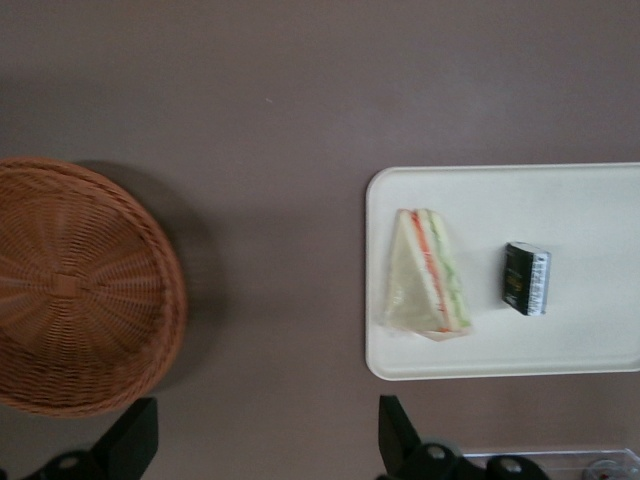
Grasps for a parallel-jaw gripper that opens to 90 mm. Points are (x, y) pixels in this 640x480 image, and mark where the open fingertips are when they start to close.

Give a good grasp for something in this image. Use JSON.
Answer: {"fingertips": [[496, 280], [552, 274]]}

